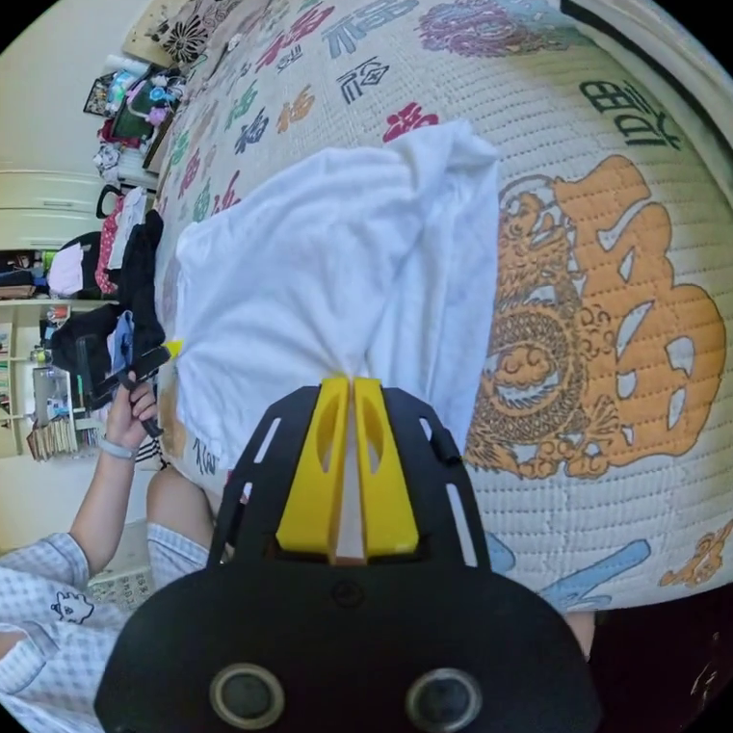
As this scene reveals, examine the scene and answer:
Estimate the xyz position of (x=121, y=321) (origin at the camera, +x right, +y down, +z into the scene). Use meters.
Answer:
(-0.558, -0.116, 0.461)

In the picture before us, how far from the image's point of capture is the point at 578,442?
0.10 metres

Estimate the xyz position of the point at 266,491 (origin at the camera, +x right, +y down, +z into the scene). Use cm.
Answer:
(-2.7, 3.4, 6.6)

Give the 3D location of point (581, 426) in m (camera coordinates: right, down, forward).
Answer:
(0.094, 0.024, 0.095)

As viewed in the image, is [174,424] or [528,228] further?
[174,424]

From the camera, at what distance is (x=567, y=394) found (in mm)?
99

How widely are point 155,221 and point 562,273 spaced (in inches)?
30.48

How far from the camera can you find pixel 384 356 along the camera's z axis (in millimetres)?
147

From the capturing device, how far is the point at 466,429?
0.13 metres

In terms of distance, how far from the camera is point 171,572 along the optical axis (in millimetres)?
285

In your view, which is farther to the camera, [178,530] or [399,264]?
[178,530]

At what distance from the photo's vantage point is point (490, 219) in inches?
4.55

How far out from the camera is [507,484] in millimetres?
112

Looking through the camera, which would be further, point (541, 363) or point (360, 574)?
point (541, 363)

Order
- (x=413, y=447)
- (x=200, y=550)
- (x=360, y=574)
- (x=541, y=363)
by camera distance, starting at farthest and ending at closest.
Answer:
(x=200, y=550), (x=541, y=363), (x=413, y=447), (x=360, y=574)

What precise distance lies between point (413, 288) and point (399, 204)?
4.8 centimetres

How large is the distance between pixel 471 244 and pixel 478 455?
0.10m

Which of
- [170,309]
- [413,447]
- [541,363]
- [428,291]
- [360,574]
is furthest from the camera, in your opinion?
[170,309]

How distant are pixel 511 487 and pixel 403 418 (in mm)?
71

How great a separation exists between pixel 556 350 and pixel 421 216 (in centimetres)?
9.4

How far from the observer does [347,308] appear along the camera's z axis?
6.14 inches

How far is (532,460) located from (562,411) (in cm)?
2.6

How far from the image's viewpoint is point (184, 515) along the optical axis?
0.38 meters
